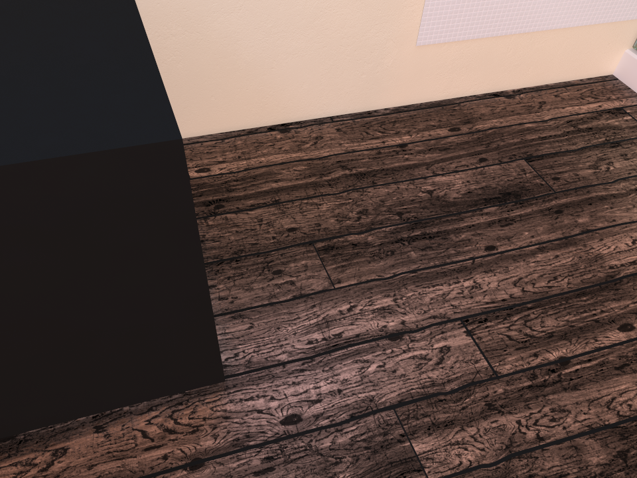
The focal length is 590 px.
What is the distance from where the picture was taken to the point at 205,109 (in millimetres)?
2145

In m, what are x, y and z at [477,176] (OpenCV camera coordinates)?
(0.57, -0.22, 2.12)

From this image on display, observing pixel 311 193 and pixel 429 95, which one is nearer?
pixel 311 193

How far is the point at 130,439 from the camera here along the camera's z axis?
4.54 feet

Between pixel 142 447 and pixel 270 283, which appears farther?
pixel 270 283

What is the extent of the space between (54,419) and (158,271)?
0.58 metres

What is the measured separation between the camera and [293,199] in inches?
78.4

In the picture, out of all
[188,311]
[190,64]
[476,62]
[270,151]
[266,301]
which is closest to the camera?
[188,311]

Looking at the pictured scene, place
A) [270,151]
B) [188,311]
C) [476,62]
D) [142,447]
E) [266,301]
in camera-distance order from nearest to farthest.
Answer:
[188,311] < [142,447] < [266,301] < [270,151] < [476,62]

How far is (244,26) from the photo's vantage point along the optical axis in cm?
196

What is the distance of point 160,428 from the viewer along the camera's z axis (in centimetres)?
140

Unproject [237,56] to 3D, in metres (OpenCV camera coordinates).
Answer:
(-0.28, -0.62, 2.03)

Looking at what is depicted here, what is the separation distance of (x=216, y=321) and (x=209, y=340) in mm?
309

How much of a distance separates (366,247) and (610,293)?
74 cm

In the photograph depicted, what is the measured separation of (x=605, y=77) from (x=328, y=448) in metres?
2.19

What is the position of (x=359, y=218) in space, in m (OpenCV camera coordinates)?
(0.13, -0.07, 1.94)

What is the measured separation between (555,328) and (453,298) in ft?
0.96

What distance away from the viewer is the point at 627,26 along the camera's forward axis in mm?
2512

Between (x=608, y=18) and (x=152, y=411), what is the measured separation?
231 cm

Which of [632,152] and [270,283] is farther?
[632,152]

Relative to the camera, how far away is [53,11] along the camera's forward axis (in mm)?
1130

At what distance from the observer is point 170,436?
139 cm

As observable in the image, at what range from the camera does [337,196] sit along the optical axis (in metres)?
2.01
